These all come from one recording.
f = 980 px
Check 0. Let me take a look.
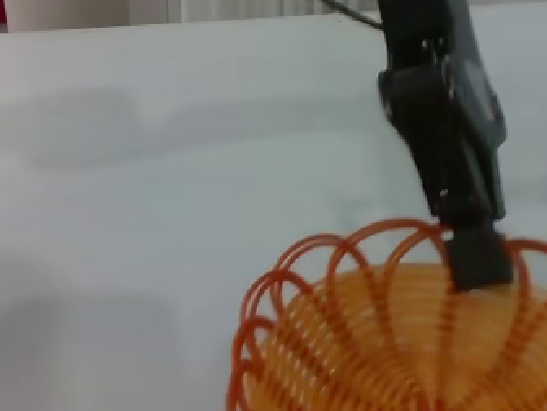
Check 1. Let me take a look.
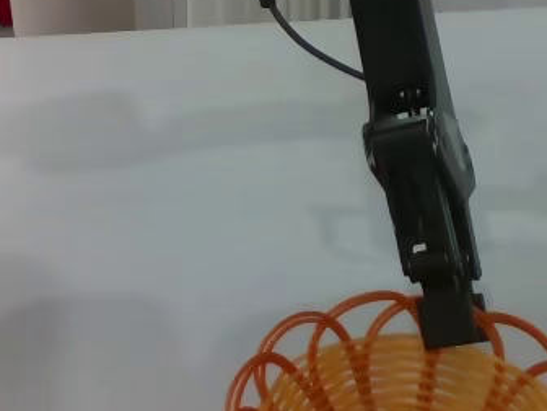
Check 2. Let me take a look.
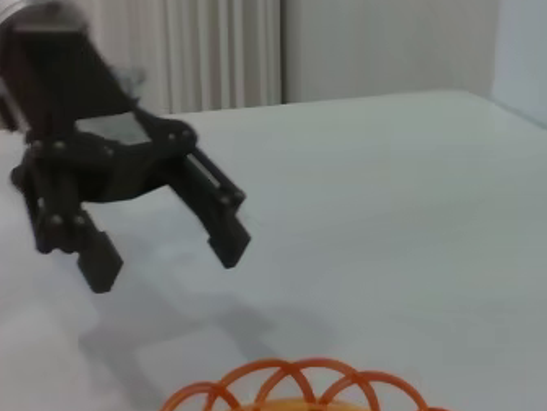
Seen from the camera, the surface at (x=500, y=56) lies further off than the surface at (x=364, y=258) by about 32.0cm.
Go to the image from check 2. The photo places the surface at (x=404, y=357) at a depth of 50.3cm.
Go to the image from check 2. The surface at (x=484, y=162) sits 77.9cm from the camera.
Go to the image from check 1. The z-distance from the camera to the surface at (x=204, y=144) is 62.7cm.
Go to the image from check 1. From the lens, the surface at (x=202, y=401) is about 39.7cm away.
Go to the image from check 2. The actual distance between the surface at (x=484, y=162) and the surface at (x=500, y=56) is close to 19.7cm.
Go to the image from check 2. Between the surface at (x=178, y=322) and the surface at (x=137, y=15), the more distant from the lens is the surface at (x=137, y=15).
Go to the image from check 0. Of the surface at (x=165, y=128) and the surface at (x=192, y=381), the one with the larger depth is the surface at (x=165, y=128).
